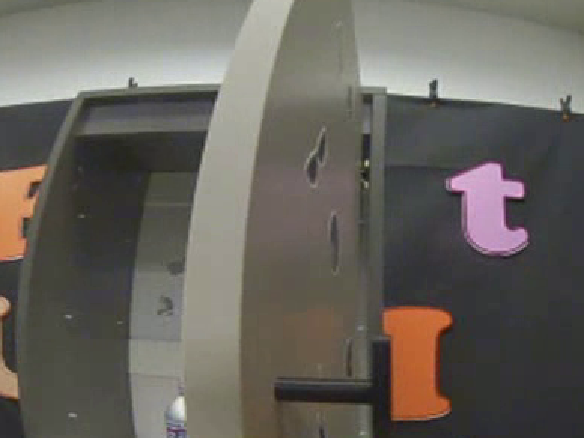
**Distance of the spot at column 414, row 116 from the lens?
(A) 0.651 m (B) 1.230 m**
B

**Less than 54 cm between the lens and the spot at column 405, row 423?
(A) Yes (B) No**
B

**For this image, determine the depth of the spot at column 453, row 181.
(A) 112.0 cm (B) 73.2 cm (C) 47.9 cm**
A

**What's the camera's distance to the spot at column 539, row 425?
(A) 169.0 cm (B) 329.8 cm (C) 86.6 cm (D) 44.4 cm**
C

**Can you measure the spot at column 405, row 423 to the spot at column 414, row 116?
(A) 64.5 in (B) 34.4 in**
B

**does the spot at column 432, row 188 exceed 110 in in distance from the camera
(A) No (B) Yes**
A

